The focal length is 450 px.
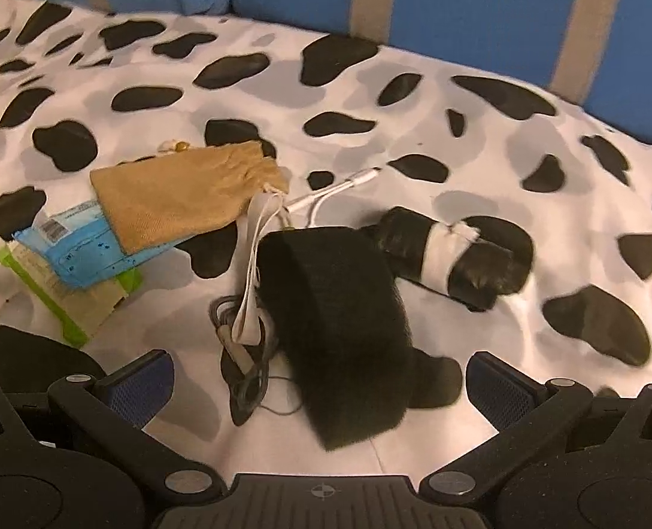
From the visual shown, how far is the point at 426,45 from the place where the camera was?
1.365 ft

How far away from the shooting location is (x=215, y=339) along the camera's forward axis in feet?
0.828

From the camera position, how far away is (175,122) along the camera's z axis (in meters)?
0.366

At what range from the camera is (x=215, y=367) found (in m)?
0.242

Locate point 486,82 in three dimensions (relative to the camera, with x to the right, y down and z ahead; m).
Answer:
(0.157, -0.177, 0.394)

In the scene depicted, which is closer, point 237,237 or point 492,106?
point 237,237

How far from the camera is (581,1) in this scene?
323mm

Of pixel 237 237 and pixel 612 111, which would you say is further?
pixel 612 111

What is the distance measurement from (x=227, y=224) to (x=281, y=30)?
279 millimetres

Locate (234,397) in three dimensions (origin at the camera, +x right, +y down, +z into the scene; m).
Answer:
(-0.049, 0.072, 0.230)

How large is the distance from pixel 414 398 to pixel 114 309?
0.611 ft

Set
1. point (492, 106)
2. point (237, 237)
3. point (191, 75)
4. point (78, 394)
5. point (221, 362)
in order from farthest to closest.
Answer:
point (191, 75) → point (492, 106) → point (237, 237) → point (221, 362) → point (78, 394)

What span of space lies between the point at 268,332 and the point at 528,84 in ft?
1.174

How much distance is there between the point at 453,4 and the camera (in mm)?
377

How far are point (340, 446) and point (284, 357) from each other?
5.8 cm

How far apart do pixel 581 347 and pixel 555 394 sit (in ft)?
0.649

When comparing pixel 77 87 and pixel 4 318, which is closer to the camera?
pixel 4 318

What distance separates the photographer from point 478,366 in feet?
0.402

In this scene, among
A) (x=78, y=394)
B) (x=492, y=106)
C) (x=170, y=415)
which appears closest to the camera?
(x=78, y=394)

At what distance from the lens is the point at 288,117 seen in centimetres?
38.8

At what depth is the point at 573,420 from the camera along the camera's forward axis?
0.073 meters

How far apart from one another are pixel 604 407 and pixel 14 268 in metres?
0.338

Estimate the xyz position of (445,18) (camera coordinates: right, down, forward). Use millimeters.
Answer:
(120, -244, 389)
